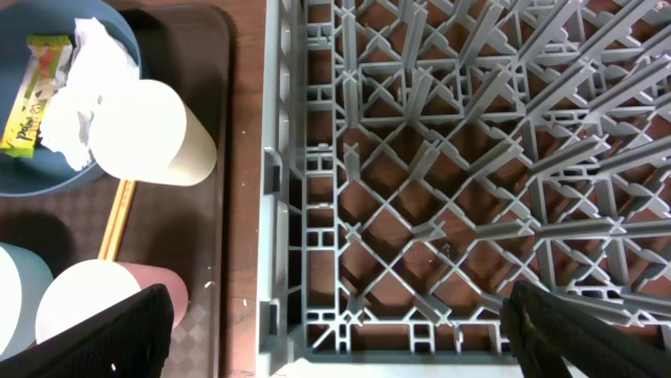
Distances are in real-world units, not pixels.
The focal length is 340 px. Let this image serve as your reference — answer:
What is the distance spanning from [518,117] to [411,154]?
0.100 m

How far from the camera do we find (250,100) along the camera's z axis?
0.340 metres

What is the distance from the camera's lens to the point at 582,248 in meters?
0.277

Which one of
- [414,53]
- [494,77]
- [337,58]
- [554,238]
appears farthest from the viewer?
[337,58]

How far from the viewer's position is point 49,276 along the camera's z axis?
0.309 meters

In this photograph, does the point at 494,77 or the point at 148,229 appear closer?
the point at 494,77

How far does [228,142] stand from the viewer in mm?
333

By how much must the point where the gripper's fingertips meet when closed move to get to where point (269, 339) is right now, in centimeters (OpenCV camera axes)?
(-3.9, 6.0, 11.7)

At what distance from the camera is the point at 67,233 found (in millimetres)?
327

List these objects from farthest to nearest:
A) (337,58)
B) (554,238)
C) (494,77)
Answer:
1. (337,58)
2. (554,238)
3. (494,77)

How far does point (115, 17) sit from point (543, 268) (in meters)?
0.441

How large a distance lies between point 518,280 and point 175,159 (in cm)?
28.9

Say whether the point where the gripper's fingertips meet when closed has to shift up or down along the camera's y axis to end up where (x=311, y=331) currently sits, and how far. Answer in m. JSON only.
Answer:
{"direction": "down", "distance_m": 0.084}

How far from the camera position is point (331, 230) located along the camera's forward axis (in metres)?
0.295

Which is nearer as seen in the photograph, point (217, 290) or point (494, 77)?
point (494, 77)

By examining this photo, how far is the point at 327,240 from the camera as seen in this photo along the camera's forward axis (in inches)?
11.79

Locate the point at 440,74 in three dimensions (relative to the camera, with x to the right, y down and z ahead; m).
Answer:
(0.103, -0.107, 0.322)

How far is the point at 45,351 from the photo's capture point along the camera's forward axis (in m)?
0.060

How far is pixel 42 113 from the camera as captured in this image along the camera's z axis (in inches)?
12.68

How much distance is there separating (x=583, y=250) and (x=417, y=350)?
0.159 metres

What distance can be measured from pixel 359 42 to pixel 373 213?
0.168 m

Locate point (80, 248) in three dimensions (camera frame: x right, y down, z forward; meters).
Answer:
(-0.242, 0.058, 0.323)

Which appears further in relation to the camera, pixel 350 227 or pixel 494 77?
pixel 350 227

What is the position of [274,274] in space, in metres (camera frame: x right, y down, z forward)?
(-0.036, 0.054, 0.213)

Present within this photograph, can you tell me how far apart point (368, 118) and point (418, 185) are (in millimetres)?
76

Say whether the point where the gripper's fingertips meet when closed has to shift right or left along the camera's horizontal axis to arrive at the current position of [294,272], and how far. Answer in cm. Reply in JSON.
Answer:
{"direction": "left", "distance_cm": 3.2}

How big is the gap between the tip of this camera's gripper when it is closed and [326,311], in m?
0.198
